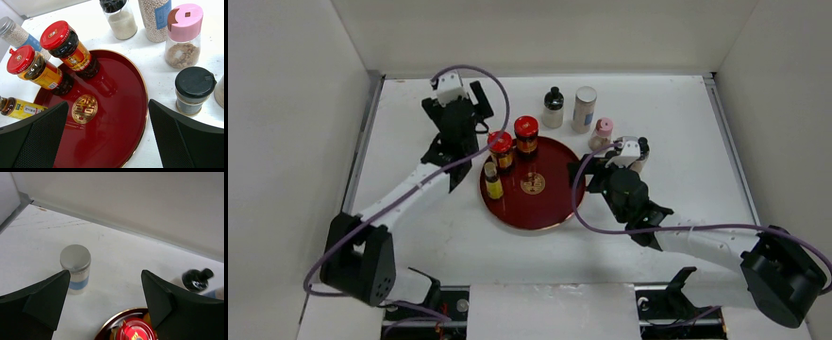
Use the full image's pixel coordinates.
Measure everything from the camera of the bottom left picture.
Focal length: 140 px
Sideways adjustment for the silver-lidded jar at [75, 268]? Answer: 5.7 centimeters to the left
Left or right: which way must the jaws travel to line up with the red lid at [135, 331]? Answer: right
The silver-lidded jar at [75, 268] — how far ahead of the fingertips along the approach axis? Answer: 6.0 centimeters
